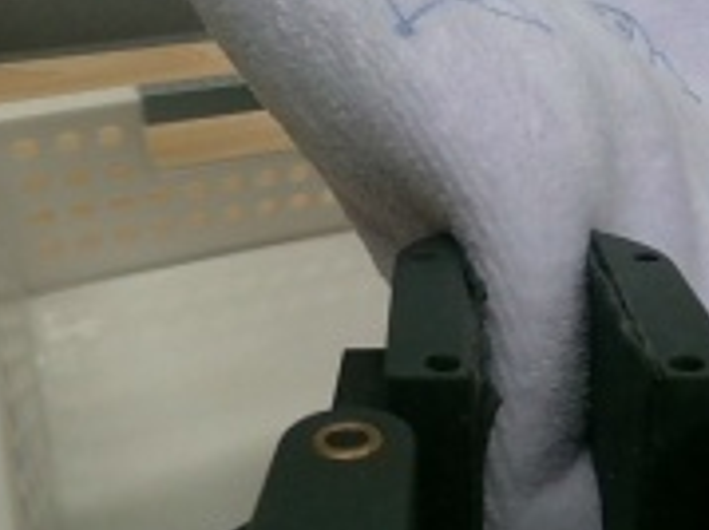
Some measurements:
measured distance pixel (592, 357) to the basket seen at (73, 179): 285 millimeters
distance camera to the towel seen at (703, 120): 148 millimeters
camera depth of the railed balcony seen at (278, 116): can't see any railed balcony
